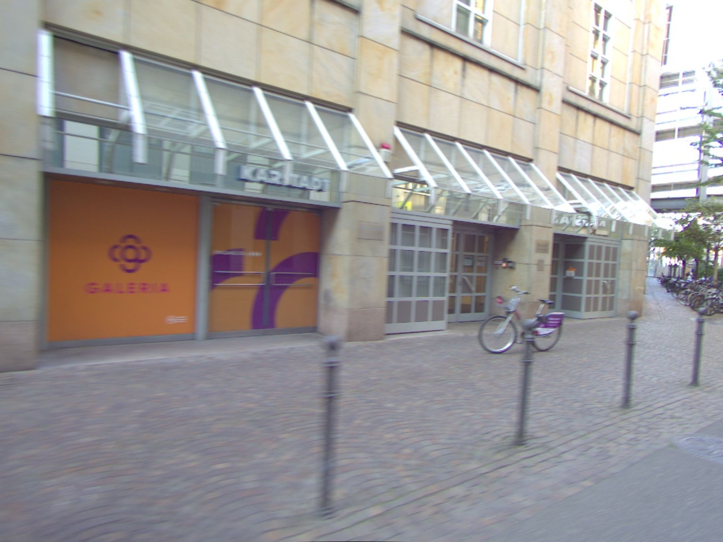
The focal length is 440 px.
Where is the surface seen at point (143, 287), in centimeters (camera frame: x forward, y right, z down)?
(675, -334, 24)

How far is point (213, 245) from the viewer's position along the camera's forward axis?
24.2 feet

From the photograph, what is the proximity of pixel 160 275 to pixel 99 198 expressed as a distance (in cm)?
135

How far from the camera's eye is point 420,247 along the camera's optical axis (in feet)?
30.7

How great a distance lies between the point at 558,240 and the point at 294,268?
891 centimetres

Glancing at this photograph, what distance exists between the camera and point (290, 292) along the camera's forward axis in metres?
8.29

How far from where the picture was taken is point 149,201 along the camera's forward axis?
22.1 feet

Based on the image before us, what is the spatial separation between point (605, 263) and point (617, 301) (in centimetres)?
131

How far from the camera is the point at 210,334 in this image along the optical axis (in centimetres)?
744

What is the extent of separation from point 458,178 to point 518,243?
380 centimetres

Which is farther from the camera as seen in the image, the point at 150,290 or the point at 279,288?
the point at 279,288

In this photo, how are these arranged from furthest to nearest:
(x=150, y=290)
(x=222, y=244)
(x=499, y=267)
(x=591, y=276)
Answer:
(x=591, y=276) → (x=499, y=267) → (x=222, y=244) → (x=150, y=290)

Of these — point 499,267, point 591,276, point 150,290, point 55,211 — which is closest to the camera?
point 55,211

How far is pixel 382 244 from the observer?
26.6 feet

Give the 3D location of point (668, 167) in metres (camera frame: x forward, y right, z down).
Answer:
(27.48, 18.75, -6.07)

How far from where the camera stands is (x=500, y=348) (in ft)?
25.1

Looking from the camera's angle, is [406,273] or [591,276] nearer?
[406,273]

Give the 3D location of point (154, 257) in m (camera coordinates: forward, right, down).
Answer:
(6.84, -3.20, -0.20)

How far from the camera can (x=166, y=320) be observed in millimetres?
6987

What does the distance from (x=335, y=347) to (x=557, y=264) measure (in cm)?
904

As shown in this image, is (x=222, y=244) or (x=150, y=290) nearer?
(x=150, y=290)

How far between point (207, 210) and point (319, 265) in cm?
225

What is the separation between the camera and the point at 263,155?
220 inches
